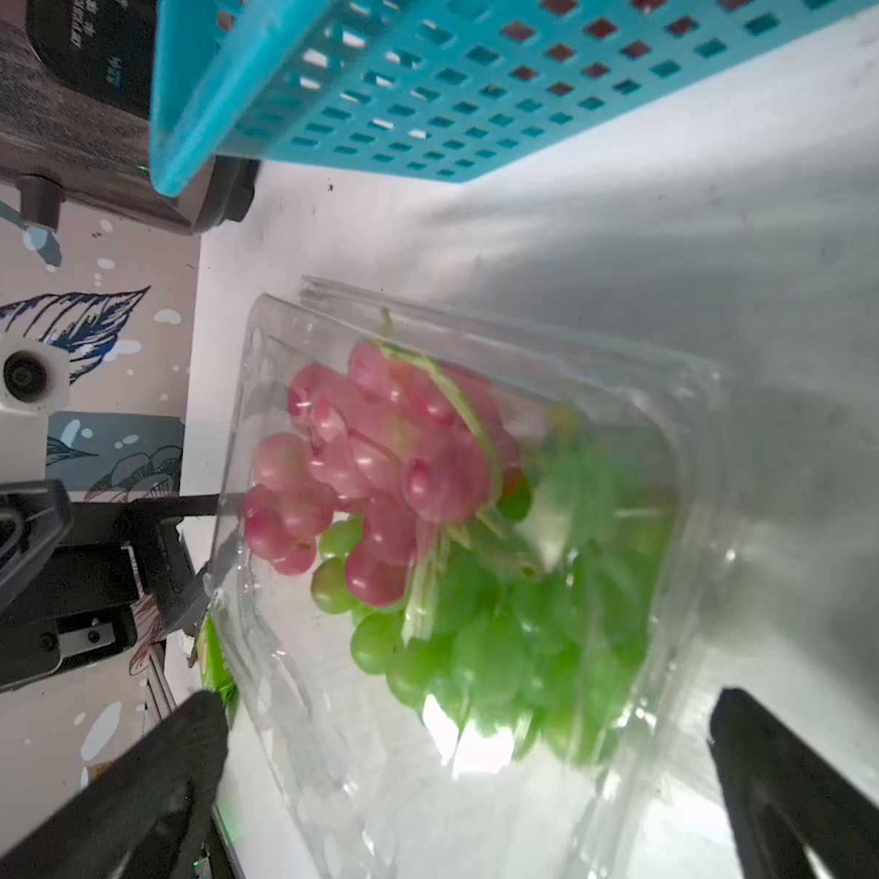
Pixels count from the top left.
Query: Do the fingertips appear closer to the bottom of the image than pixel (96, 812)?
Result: no
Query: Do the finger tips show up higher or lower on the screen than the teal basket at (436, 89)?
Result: lower
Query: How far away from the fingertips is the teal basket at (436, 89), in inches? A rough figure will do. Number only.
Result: 5
